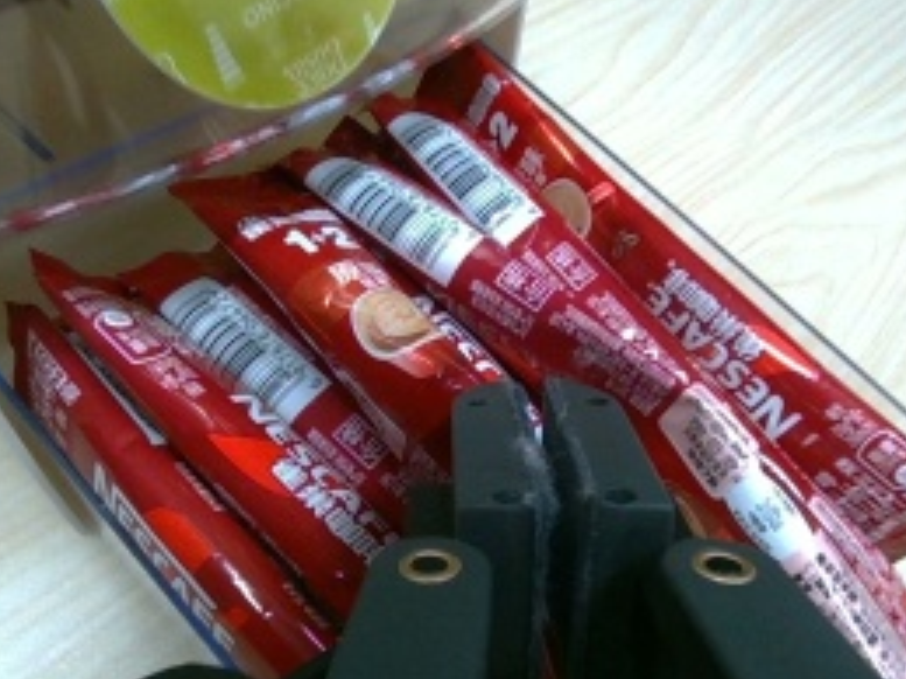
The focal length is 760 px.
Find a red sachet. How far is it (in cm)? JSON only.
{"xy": [236, 593], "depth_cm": 11.0}
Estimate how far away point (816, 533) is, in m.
0.12
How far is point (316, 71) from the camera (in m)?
0.12
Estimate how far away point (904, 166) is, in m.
0.30
